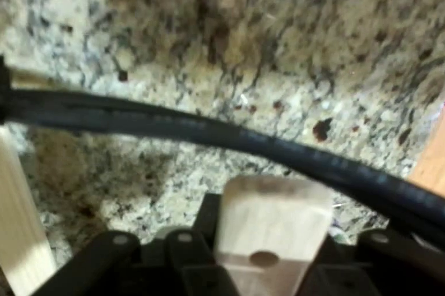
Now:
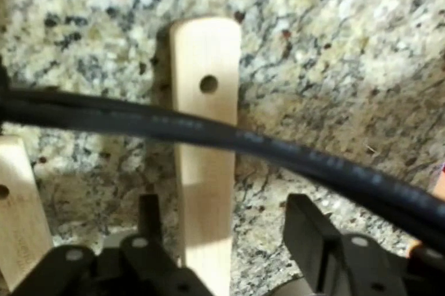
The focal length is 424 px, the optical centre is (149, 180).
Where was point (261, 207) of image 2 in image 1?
[252, 108]
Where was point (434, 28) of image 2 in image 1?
out of view
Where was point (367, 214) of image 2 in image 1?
[371, 121]
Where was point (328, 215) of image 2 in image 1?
[328, 121]
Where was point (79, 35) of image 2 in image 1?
out of view
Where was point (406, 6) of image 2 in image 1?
out of view
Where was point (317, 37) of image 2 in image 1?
out of view
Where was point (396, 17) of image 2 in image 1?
out of view
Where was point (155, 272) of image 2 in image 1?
on the gripper
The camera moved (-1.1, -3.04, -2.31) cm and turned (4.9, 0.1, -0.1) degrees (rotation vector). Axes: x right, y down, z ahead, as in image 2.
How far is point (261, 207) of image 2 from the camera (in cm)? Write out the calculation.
Match in image 1: (252, 108)
Lens distortion: small
With the camera's turn undone = (252, 108) rotated by (-4.9, -0.1, 0.1) degrees = (250, 145)
Disparity in y = 145 - 207 = -62 px
Pixels from centre = 145 - 180 = -35 px
Depth = (focal length * move down - pixels from centre * move ahead) / disparity = (424 * (-3.04) - (-35) * (-2.31)) / (-62) = (-1288.96 - 80.85) / (-62) = -1369.81 / (-62) = 22.1 cm
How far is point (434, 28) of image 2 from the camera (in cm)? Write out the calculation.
Match in image 1: out of view, so can't triangulate
Depth by eye ~ 17.8 cm
